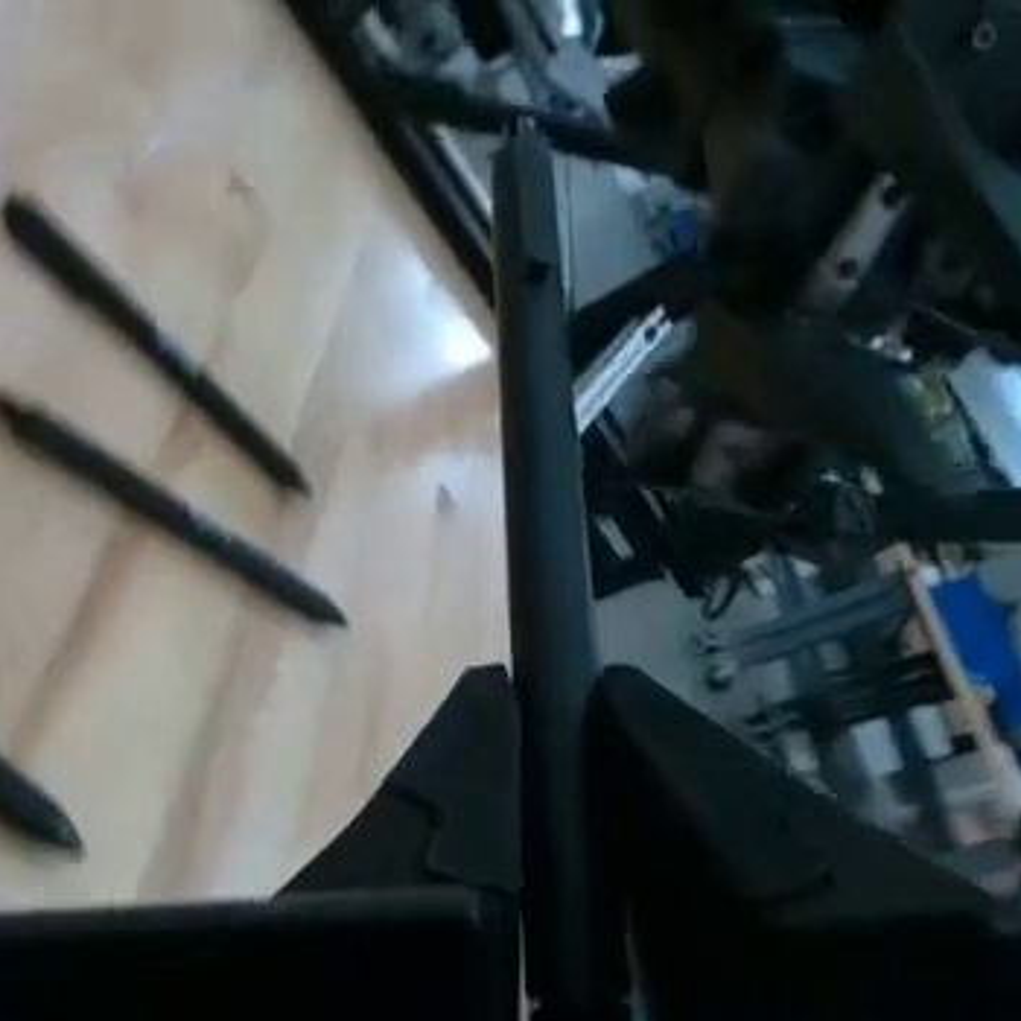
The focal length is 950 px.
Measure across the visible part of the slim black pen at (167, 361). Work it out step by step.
Physical size ≈ 13.6 cm
Endpoints: (6, 204), (300, 492)
Apparent size = √((300 − 6)² + (492 − 204)²) = 412 px
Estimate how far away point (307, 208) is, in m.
0.484
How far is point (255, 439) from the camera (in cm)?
34.5
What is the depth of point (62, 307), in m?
0.290
